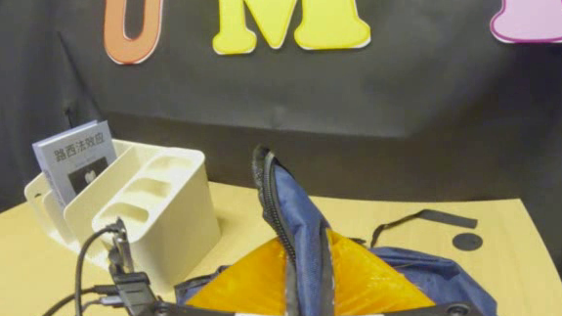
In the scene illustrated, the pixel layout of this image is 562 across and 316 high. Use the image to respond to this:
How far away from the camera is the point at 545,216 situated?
489 mm

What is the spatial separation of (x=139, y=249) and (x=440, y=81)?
53.9cm

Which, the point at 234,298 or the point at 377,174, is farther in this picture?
the point at 377,174

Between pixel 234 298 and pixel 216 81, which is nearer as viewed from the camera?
pixel 234 298

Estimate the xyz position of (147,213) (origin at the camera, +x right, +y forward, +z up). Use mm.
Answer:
(-196, 437, -97)

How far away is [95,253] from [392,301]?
22.63 inches

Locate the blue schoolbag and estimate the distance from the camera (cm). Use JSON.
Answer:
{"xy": [296, 223], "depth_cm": 14.0}

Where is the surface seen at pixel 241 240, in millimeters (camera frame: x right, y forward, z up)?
(-74, 583, -175)

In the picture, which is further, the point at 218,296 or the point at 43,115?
the point at 43,115

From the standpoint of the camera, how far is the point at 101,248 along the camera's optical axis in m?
0.491

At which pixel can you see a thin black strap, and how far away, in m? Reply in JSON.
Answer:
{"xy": [452, 219], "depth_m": 0.551}

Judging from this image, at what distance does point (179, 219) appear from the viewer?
449 millimetres

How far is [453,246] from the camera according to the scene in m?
0.483

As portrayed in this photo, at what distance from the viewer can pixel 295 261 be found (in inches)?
4.72

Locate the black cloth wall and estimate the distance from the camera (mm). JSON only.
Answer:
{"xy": [428, 95], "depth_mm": 494}

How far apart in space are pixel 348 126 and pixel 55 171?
54.4 centimetres

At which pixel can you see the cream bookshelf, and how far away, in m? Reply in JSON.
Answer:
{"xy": [145, 203], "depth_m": 0.449}

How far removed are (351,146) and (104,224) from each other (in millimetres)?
461

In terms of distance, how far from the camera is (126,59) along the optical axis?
81.4cm

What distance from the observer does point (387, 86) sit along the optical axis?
523 mm

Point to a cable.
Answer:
(78, 284)

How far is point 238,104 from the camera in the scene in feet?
2.232
